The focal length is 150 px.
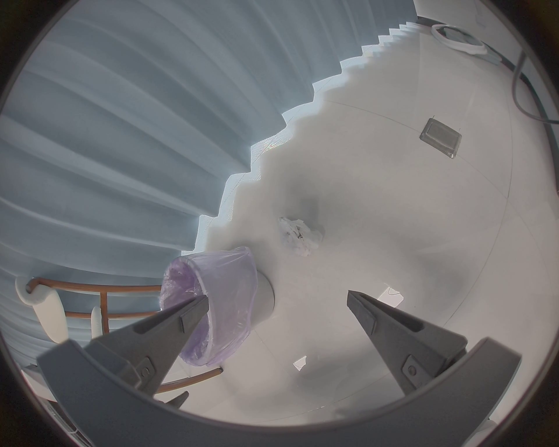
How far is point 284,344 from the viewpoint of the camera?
0.363 metres

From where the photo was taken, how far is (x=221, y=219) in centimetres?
62.7

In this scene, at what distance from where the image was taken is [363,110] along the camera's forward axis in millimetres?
407

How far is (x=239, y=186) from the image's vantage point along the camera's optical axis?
620 mm

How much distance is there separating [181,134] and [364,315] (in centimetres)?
54.4

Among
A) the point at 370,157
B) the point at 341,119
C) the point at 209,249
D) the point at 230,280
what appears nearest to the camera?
the point at 230,280

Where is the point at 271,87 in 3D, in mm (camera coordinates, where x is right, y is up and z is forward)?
(-28, 476, 410)

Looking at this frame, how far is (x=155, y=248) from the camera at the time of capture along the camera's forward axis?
0.557 meters

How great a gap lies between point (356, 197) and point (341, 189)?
0.049 m

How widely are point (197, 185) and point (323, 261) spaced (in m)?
0.492

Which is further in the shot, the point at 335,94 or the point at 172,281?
the point at 335,94

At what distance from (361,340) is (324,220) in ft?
1.069

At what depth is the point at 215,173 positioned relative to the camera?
552mm

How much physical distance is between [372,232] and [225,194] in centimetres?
58.1

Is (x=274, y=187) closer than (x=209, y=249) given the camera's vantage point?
Yes

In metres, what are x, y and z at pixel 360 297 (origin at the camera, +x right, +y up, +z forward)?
(0.051, -0.047, 0.082)

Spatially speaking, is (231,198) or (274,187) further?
(231,198)

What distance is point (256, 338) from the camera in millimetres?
409

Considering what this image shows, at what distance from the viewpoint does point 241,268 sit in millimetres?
293

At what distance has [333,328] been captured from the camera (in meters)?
0.317

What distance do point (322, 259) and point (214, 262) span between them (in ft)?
0.860

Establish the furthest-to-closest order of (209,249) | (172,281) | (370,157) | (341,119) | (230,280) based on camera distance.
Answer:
(209,249), (341,119), (370,157), (172,281), (230,280)

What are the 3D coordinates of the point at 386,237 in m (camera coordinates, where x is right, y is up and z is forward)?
(0.256, -0.033, 0.313)
